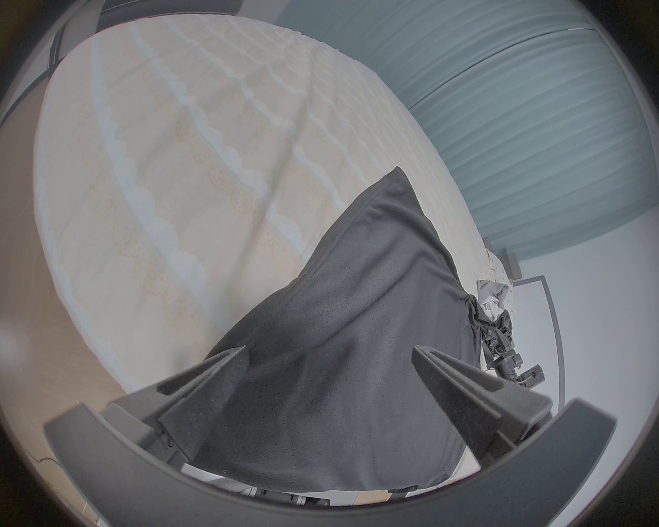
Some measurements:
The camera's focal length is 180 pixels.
Find the depth of point x=244, y=342. No need to be exact. -> 4 inches
Depth of point x=482, y=218 from the viewer? No need to be exact. -> 50 inches
For my depth test, please say which of point x=285, y=215 and point x=166, y=306 is the farther object. -> point x=285, y=215
At what distance from the camera does point x=256, y=171 appear? No need to be exact. -> 5 inches
How far away from the viewer does point x=406, y=150 sit? No need to be exact. -> 17 inches
If I'm looking through this camera, how far away is point x=337, y=237? No need to be exact. -> 7 inches
